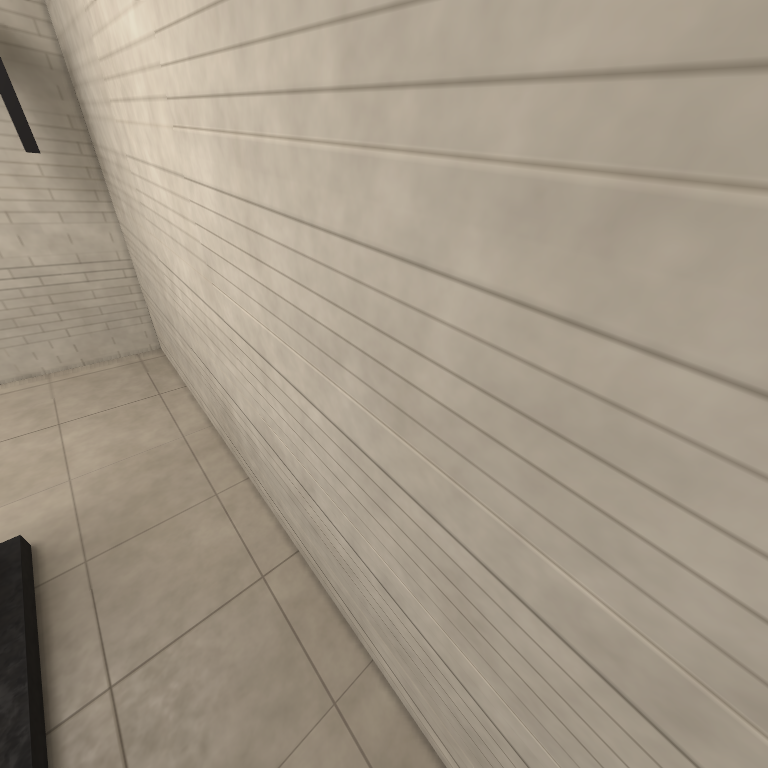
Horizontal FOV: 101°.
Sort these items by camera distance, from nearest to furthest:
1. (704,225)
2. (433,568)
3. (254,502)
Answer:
(704,225) < (433,568) < (254,502)

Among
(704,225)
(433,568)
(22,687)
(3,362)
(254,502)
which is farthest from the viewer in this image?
(3,362)

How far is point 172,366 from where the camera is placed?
2872mm

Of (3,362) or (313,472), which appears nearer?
(313,472)

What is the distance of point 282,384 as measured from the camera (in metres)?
1.067

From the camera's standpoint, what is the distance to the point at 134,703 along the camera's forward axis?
116.8cm

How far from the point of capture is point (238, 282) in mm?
1055

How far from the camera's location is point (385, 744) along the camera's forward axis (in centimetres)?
115.5

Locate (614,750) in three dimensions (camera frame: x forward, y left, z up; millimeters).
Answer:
(523, -383, -608)

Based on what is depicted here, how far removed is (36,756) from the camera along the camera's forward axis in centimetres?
100.3

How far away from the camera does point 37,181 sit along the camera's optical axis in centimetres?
208.4

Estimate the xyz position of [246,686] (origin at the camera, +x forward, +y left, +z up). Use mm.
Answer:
(1238, 540, -1189)

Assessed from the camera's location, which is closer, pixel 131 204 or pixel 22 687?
pixel 22 687

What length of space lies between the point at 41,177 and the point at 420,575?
326.7cm

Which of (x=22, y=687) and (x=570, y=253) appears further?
(x=22, y=687)

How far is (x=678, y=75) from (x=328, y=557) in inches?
60.29

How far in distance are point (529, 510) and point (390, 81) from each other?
0.644 m

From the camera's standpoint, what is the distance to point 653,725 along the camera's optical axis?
453 millimetres

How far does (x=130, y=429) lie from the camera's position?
222.1cm

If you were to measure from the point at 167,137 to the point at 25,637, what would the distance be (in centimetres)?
193.4

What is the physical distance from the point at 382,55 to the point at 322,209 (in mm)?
247

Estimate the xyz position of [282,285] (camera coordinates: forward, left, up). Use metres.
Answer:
(0.835, 0.269, 0.261)

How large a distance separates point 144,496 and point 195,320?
1075 mm
